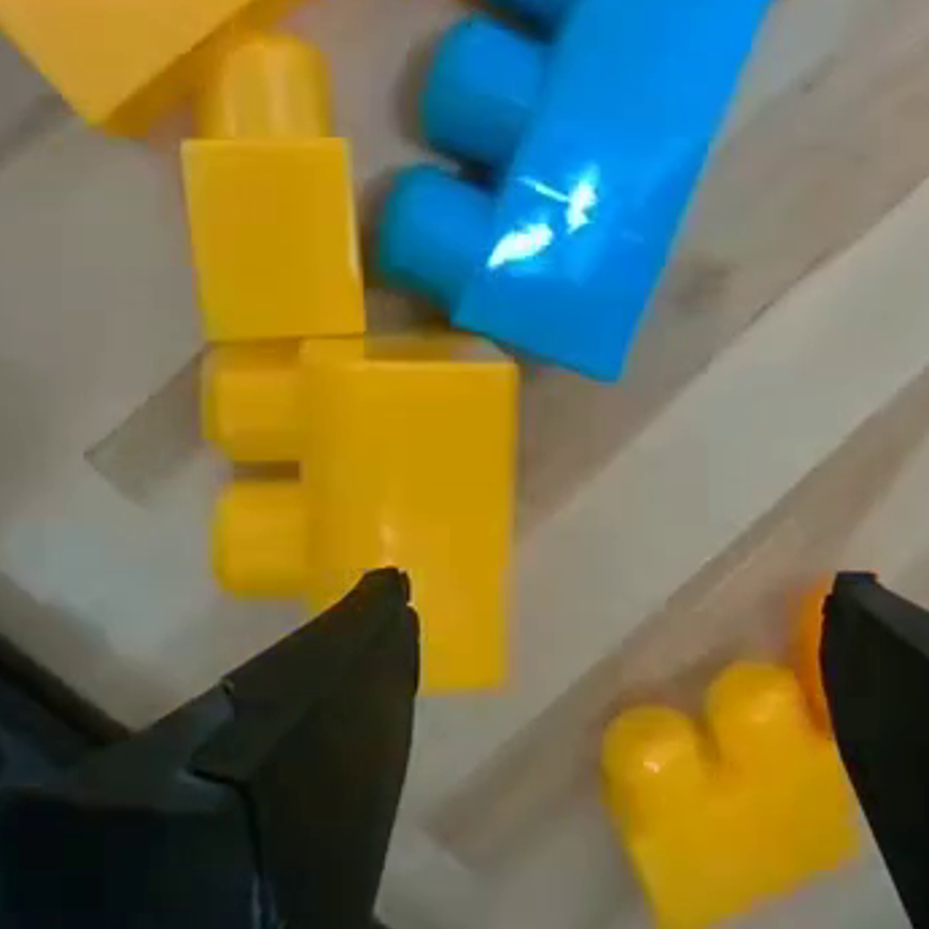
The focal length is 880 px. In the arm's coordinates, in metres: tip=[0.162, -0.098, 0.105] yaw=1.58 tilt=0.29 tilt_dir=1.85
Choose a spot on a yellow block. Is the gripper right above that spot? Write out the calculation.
Yellow block: at (394, 405)
Spot straight below the gripper: (518, 485)
Offset right in the image ≈ -0.022 m
Offset up in the image ≈ 0.016 m
Image right, in the arm's axes = (cos(yaw), sin(yaw)) = (cos(1.58), sin(1.58)) = (-0.009, 1.000)
Image up, in the arm's axes = (-sin(yaw), cos(yaw)) = (-1.000, -0.009)
Move = offset right × image right + offset up × image up = -0.022 × (-0.009, 1.000) + 0.016 × (-1.000, -0.009) = (-0.016, -0.022) m
New position = tip + move = (0.162, -0.098) + (-0.016, -0.022) = (0.146, -0.120) m
Distance to move = √((-0.016)² + (-0.022)²) = 0.027 m
Lined up (within 0.02 m)? 0.027 ≥ 0.02, so no
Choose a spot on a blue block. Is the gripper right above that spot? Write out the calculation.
Blue block: at (580, 111)
Spot straight below the gripper: (518, 485)
Offset right in the image ≈ 0.021 m
Offset up in the image ≈ 0.068 m
Image right, in the arm's axes = (cos(yaw), sin(yaw)) = (cos(1.58), sin(1.58)) = (-0.009, 1.000)
Image up, in the arm's axes = (-sin(yaw), cos(yaw)) = (-1.000, -0.009)
Move = offset right × image right + offset up × image up = 0.021 × (-0.009, 1.000) + 0.068 × (-1.000, -0.009) = (-0.068, 0.020) m
New position = tip + move = (0.162, -0.098) + (-0.068, 0.020) = (0.094, -0.078) m
Distance to move = √((-0.068)² + 0.020²) = 0.071 m
Lined up (within 0.02 m)? 0.071 ≥ 0.02, so no
